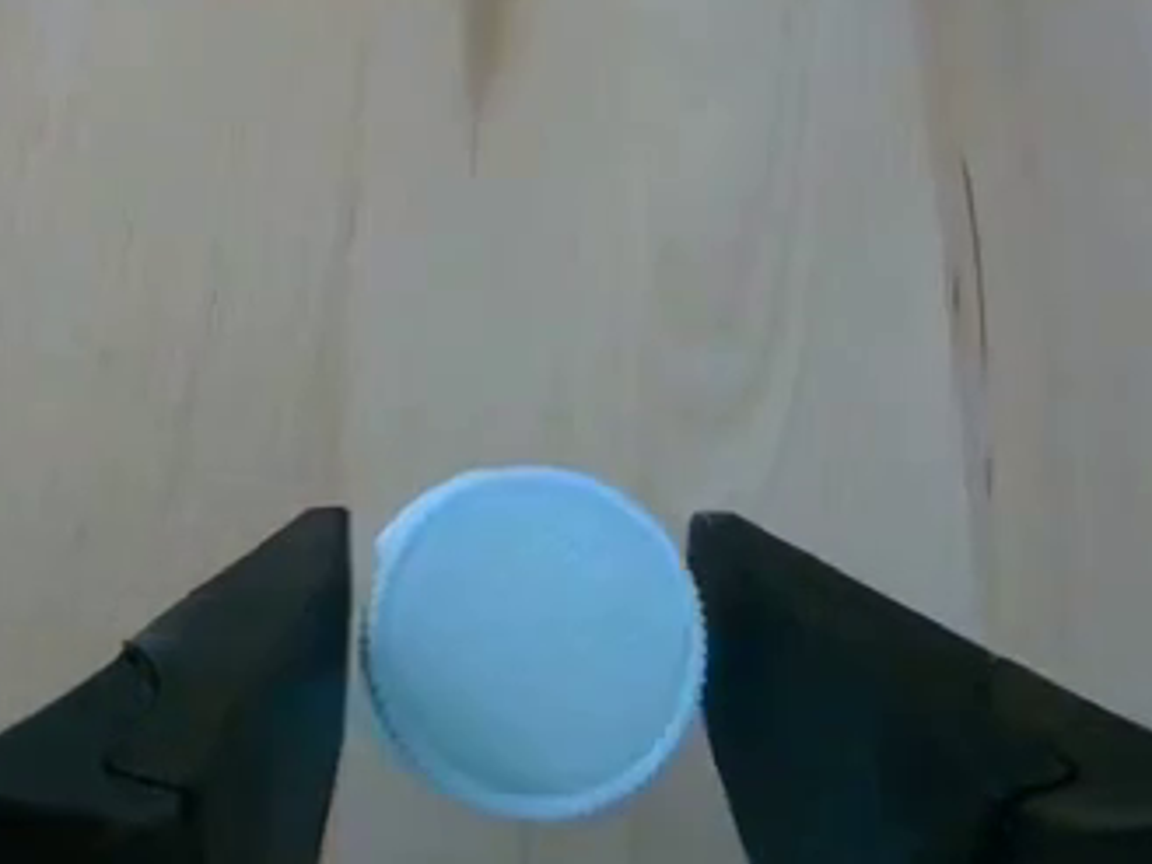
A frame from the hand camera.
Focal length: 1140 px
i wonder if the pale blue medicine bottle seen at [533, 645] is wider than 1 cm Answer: Yes.
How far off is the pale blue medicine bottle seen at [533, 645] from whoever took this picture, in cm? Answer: Around 8.5 cm.
